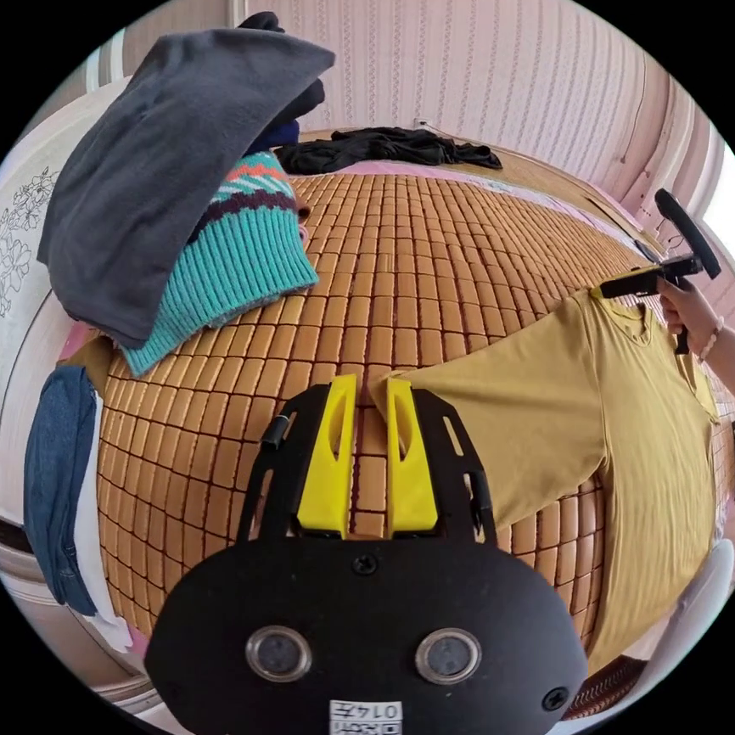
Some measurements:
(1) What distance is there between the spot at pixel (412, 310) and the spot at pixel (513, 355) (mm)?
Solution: Straight-line distance, the spot at pixel (412, 310) to the spot at pixel (513, 355): 113 millimeters.
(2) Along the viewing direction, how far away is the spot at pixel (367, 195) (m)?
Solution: From where the picture was taken, the spot at pixel (367, 195) is about 0.393 meters away.
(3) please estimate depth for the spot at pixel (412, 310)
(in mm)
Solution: Seen from the camera, the spot at pixel (412, 310) lies at a depth of 239 millimeters.
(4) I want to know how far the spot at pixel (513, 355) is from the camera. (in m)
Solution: Seen from the camera, the spot at pixel (513, 355) lies at a depth of 0.214 meters.
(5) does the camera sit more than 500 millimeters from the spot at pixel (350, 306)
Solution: No
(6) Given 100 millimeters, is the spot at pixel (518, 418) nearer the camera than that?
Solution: No
